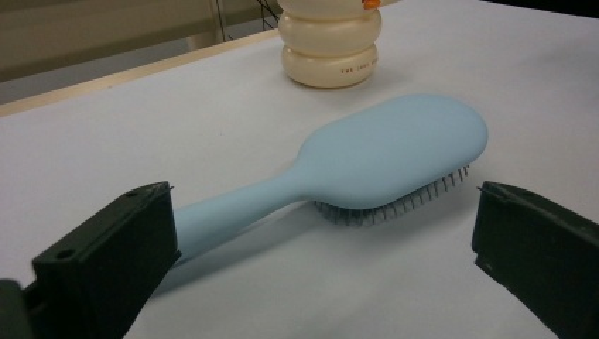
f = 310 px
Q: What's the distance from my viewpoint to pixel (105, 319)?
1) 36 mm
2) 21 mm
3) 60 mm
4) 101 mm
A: 3
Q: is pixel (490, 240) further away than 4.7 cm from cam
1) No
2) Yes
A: 2
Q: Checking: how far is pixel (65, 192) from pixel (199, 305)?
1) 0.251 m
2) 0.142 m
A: 2
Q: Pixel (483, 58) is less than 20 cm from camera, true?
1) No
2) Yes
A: 1
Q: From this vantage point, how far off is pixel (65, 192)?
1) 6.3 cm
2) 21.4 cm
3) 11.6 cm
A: 2
